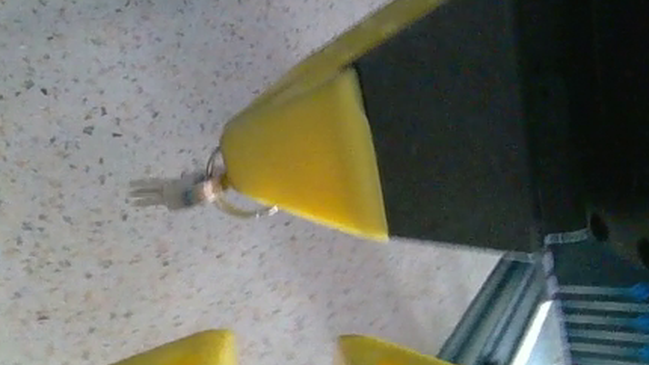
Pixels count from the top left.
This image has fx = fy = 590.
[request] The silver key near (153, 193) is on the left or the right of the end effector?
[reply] left
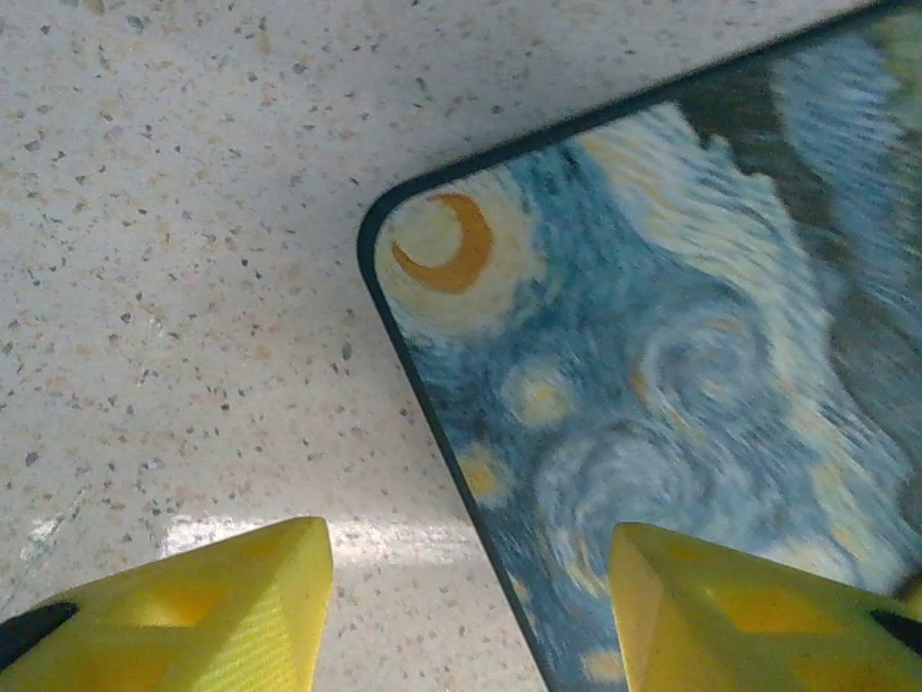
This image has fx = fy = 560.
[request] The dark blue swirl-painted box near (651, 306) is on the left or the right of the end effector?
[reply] right
